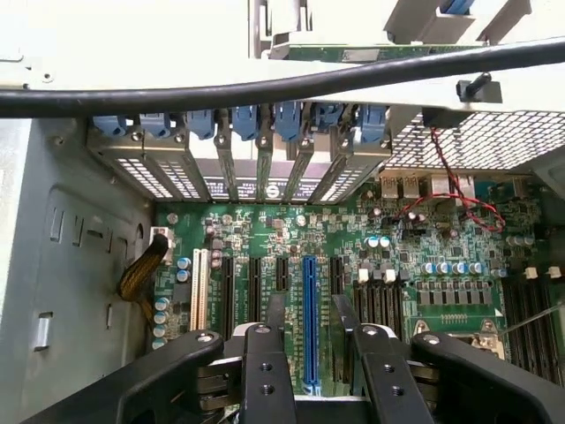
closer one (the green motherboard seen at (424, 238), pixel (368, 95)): Pixel (368, 95)
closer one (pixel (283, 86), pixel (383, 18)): Pixel (283, 86)
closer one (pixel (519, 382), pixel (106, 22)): Pixel (519, 382)
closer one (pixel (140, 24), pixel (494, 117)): Pixel (494, 117)
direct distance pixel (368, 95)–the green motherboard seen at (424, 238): 18.1 cm
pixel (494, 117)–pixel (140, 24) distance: 29.9 cm
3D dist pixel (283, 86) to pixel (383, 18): 28.4 cm
